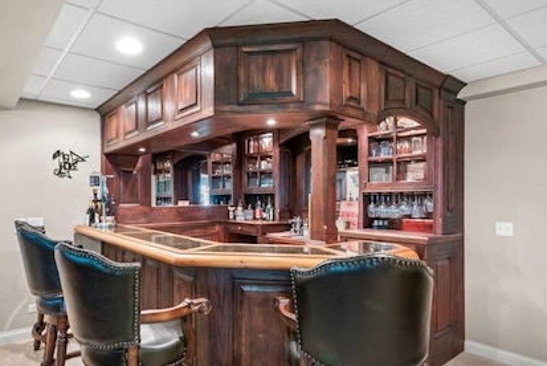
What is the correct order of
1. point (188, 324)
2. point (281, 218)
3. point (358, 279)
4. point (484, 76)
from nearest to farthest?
point (358, 279) → point (188, 324) → point (484, 76) → point (281, 218)

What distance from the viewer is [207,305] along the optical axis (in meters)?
1.60

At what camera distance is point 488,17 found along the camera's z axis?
241 cm

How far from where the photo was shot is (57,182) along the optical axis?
12.0 feet

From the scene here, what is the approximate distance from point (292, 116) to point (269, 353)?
1.46 m

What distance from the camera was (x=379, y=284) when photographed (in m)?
1.28

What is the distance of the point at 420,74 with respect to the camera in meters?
3.12

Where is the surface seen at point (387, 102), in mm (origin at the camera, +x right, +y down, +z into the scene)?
(799, -574, 2805)

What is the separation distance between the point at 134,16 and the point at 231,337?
6.37ft

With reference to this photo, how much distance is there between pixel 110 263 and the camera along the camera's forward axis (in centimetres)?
134

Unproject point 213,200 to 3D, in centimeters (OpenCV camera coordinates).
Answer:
(-102, 30, 585)

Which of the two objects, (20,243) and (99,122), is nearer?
(20,243)

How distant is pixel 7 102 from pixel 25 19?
5.89 feet

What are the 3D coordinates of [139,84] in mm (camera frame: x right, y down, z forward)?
(-1207, -873, 3130)

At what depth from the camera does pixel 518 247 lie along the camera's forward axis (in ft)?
11.3

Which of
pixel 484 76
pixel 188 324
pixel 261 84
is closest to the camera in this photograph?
pixel 188 324

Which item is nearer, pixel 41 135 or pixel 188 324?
pixel 188 324

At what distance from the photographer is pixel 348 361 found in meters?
1.33

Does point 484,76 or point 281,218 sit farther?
point 281,218

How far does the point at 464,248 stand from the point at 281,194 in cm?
217

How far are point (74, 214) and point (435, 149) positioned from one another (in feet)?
12.2

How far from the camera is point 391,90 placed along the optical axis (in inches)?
112

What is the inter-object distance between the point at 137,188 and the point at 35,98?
148cm
